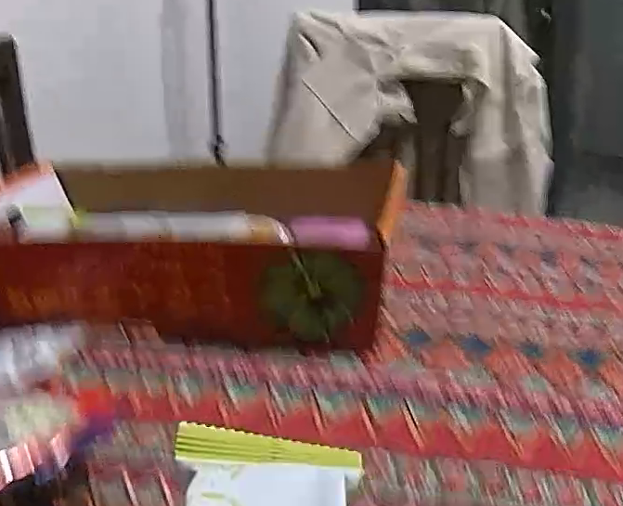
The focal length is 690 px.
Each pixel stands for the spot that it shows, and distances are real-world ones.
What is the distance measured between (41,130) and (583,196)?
66.18 inches

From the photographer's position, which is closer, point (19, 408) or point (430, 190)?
point (19, 408)

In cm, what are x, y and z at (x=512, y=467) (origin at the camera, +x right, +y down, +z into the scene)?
(9.1, 9.2, 28.9)

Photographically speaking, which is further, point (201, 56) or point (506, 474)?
point (201, 56)

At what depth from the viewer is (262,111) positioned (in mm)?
1967

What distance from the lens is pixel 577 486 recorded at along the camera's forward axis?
276mm

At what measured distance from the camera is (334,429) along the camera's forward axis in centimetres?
31.6

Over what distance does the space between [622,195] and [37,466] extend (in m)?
2.259

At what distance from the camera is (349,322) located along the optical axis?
0.387m

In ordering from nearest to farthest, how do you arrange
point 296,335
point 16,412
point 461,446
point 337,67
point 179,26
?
1. point 16,412
2. point 461,446
3. point 296,335
4. point 337,67
5. point 179,26

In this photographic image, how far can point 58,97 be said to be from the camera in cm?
144.0

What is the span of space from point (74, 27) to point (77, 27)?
1.1 centimetres

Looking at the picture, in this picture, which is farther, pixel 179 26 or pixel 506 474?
pixel 179 26

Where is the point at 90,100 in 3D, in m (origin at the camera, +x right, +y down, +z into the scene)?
(-0.507, -0.381, 1.559)

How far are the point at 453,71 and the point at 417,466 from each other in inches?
43.86

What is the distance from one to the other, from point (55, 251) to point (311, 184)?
25.2 cm

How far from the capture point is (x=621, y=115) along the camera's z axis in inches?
83.70

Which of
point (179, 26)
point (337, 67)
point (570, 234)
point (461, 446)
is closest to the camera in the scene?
point (461, 446)

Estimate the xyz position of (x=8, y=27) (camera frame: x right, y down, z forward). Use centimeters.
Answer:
(-58.4, -48.9, 125.2)

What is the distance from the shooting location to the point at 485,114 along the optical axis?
1.281 meters

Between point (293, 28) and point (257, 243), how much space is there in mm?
1075

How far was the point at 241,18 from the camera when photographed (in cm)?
187.9

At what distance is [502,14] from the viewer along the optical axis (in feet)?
6.654
